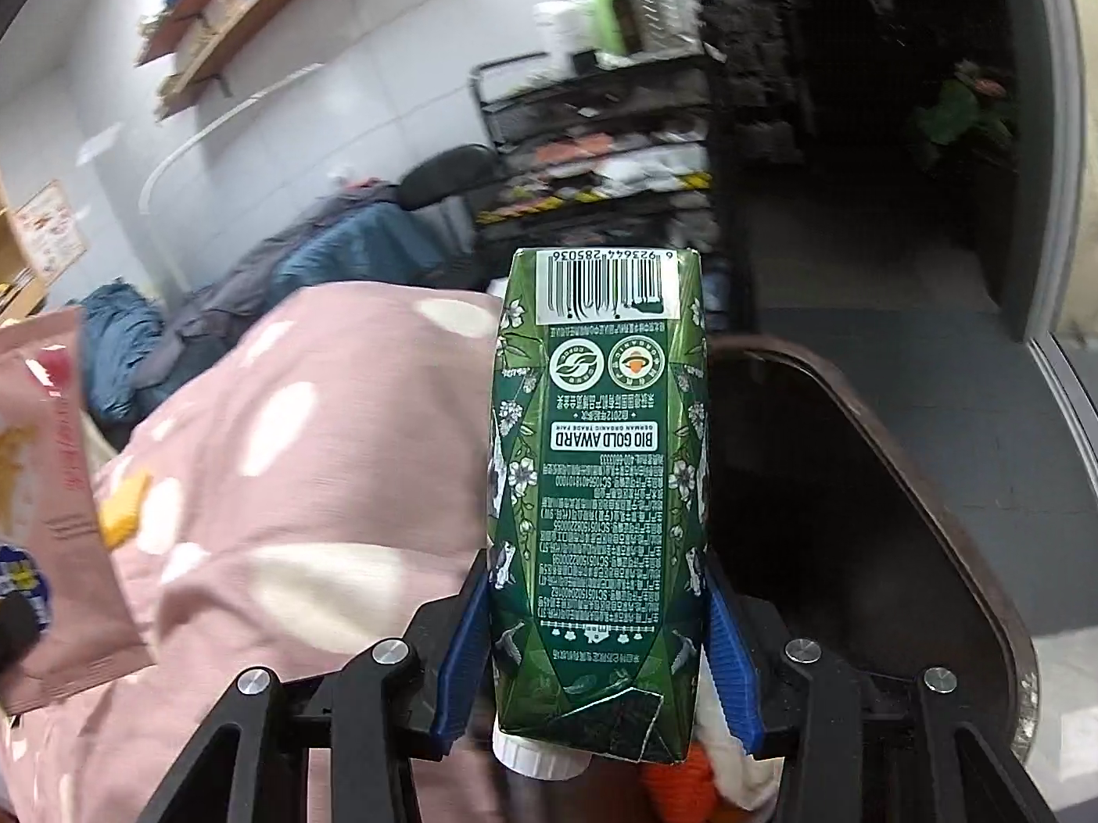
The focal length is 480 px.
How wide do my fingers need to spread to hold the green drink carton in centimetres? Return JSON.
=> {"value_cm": 4.8}
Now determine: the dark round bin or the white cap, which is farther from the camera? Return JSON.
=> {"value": "dark round bin"}
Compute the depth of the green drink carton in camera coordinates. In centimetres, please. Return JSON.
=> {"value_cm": 9.9}
